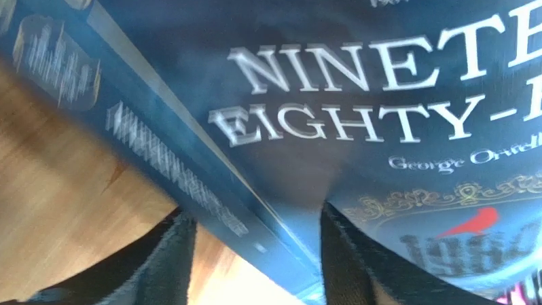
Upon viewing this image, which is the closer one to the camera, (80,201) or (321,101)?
(321,101)

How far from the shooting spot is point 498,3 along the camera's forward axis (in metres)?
0.08

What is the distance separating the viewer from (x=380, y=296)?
0.08 m

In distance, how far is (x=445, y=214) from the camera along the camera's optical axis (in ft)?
0.43

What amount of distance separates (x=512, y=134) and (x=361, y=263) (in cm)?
5.0

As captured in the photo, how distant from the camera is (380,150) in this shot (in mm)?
115

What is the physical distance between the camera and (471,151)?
112 millimetres

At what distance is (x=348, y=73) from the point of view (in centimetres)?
9.7

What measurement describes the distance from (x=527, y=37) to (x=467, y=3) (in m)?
0.02

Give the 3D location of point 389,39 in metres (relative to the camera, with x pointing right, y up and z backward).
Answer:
(0.024, 0.023, -0.090)

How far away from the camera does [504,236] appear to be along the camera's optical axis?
140 millimetres

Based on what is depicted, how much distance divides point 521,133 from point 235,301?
17.9 cm

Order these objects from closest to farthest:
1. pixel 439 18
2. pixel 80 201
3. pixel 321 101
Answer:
pixel 439 18, pixel 321 101, pixel 80 201

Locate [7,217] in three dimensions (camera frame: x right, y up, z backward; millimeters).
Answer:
(-81, -20, -131)

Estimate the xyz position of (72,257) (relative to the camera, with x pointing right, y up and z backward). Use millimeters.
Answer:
(-69, -37, -150)

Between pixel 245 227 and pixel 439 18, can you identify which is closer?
pixel 439 18

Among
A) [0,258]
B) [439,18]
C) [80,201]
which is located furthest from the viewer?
[80,201]

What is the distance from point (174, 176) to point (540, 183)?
0.10m

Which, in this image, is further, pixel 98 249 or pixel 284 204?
pixel 98 249

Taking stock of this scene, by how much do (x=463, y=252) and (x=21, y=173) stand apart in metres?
0.15

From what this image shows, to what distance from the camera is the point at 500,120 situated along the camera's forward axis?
10.4cm

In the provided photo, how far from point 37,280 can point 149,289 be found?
0.08 metres

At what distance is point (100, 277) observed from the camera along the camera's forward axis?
0.273 ft
